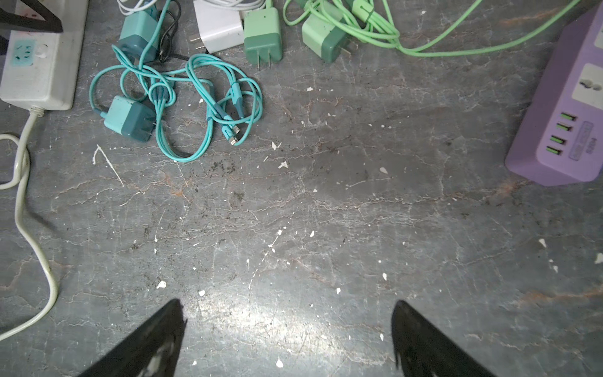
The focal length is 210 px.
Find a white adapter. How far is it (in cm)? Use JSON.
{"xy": [217, 29], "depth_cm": 24.2}
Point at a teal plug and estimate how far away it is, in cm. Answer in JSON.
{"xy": [130, 118], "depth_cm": 25.0}
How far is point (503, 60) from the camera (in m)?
0.23
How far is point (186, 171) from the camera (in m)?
0.26
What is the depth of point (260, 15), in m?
0.24
